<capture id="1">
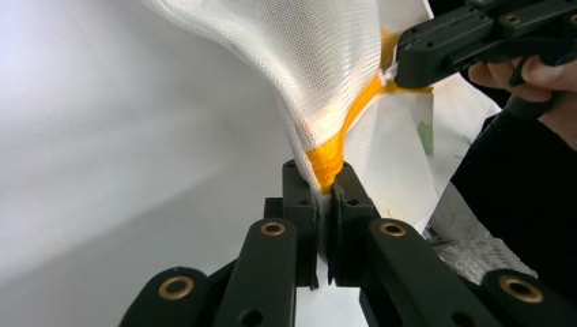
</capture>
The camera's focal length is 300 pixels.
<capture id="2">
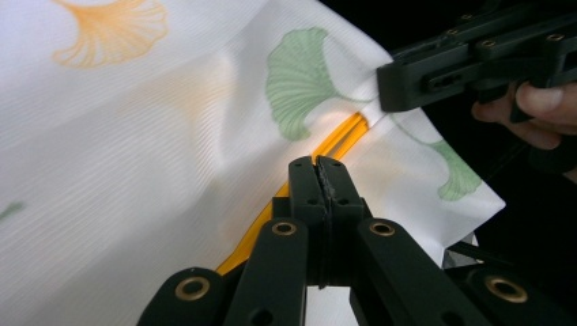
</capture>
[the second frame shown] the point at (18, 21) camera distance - 103 mm
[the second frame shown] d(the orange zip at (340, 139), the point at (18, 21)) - 134 mm
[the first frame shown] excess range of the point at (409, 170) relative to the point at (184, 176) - 106 mm
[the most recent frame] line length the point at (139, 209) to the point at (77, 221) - 17 mm
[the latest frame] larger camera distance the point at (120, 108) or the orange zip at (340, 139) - The orange zip at (340, 139)
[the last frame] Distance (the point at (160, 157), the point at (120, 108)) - 24 mm
